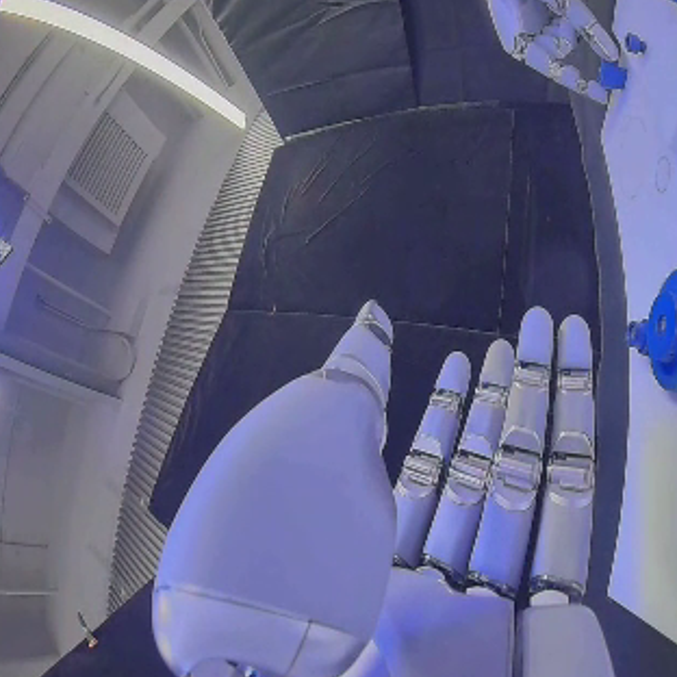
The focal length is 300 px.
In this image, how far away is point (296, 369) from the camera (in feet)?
2.948

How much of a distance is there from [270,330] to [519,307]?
779 mm

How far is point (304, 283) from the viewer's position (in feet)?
3.279

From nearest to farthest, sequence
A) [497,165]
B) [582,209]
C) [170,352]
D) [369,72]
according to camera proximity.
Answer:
1. [582,209]
2. [497,165]
3. [369,72]
4. [170,352]

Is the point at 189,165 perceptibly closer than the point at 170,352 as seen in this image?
No

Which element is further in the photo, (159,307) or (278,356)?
(159,307)

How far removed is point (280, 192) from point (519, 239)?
3.132 ft

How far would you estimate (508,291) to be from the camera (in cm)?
68.3

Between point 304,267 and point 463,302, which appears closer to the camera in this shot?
point 463,302

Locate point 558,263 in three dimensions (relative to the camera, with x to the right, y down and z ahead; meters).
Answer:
(0.574, -0.181, 0.638)

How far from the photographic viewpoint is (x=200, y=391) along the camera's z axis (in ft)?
3.596

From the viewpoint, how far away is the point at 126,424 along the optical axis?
1.532 meters

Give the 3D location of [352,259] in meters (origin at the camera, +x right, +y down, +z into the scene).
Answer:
(0.044, -0.205, 0.939)

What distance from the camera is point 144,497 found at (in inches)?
51.02

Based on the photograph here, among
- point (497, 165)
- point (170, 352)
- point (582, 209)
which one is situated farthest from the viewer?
point (170, 352)

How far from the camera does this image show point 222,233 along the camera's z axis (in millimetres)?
1506

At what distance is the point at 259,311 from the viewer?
1.063 metres

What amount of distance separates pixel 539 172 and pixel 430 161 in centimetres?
36.1

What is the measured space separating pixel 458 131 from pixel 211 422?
124.0 cm

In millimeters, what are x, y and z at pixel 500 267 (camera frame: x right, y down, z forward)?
(430, -165, 713)

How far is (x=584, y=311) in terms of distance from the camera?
571 millimetres

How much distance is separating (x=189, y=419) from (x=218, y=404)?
0.573 ft

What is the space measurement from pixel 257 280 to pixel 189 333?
0.555m
